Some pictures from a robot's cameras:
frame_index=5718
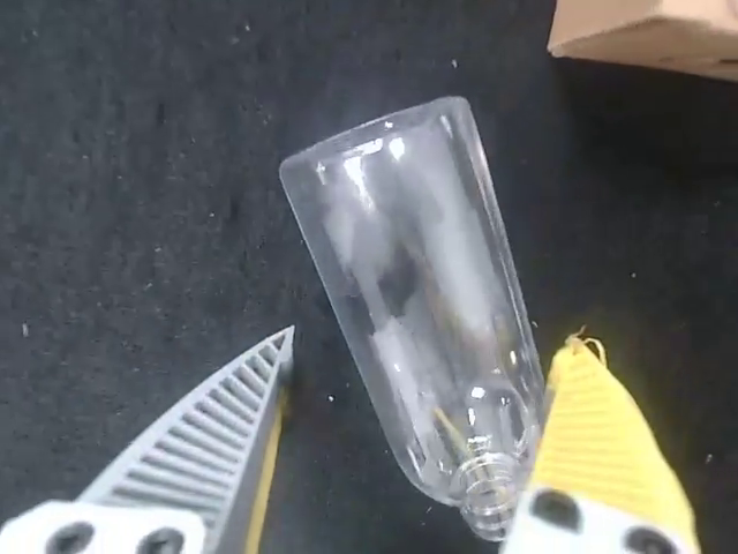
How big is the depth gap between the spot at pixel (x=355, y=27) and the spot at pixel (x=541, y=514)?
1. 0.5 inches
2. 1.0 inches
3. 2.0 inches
3
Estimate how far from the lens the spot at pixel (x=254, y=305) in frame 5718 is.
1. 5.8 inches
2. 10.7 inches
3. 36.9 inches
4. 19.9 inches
1
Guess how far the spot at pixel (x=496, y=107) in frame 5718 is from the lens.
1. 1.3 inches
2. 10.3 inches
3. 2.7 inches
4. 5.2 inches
4
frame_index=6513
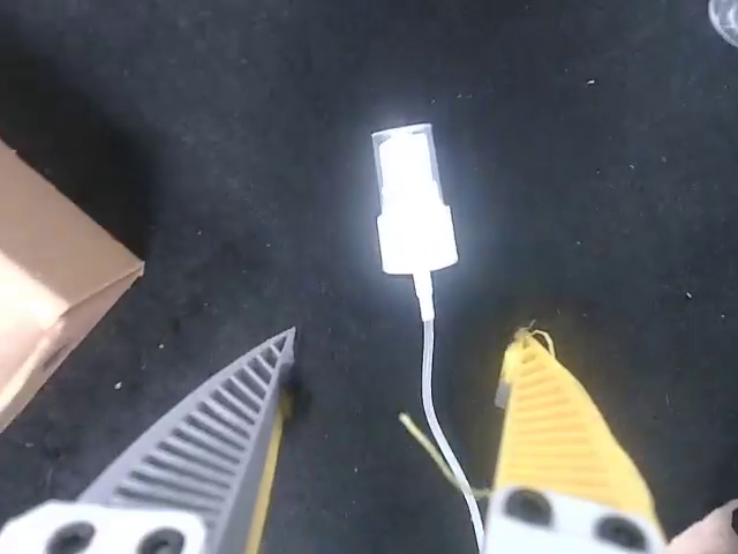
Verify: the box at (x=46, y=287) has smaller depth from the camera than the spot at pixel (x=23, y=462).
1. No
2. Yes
2
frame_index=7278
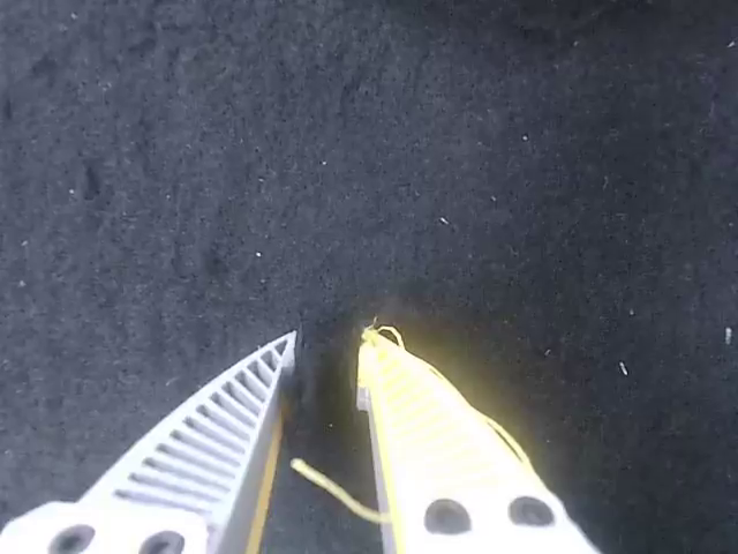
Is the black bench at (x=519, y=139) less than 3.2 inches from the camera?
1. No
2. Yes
1
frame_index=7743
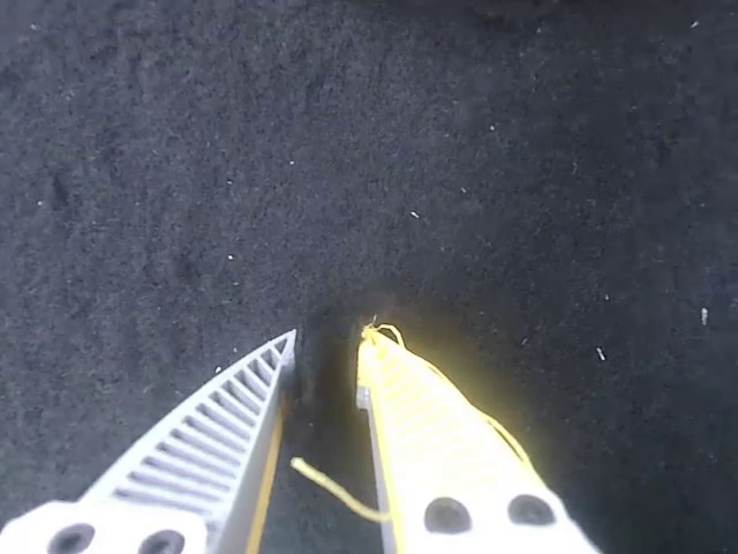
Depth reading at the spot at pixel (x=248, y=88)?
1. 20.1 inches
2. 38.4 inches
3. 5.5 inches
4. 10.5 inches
3
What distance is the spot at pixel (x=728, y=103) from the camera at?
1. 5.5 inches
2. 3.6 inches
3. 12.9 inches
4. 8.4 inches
1
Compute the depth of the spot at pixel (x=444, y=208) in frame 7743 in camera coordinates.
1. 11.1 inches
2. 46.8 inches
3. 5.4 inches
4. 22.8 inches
3
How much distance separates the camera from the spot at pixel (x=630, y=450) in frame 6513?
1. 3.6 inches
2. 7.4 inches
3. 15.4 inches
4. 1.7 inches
2
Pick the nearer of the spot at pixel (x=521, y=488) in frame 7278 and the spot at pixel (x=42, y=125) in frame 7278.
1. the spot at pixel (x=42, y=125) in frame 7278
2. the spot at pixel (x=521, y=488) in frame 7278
2
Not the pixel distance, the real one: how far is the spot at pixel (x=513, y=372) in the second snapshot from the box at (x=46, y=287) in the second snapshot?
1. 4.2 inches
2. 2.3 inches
1
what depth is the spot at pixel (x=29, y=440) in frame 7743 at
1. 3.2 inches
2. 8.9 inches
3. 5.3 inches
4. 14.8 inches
3
